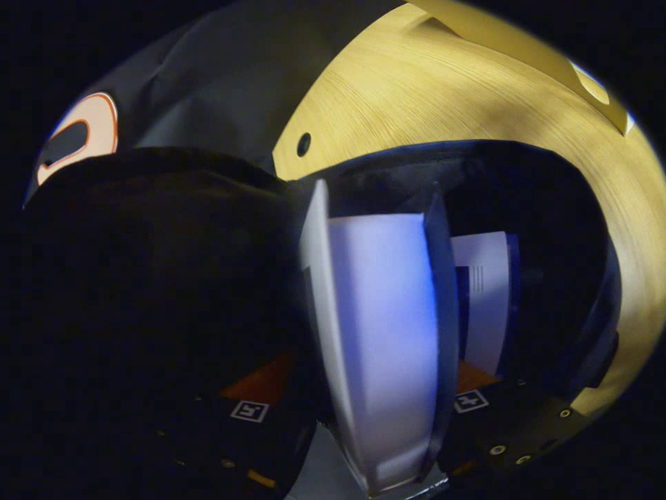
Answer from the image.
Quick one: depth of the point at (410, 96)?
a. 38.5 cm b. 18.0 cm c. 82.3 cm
b
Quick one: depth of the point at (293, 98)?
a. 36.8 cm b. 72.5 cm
a
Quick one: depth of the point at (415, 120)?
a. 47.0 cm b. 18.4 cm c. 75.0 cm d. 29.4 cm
b
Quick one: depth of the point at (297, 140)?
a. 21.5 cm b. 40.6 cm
b
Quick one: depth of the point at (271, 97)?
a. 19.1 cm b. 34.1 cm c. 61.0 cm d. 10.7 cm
b
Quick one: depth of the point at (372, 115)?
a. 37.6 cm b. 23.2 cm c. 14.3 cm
b
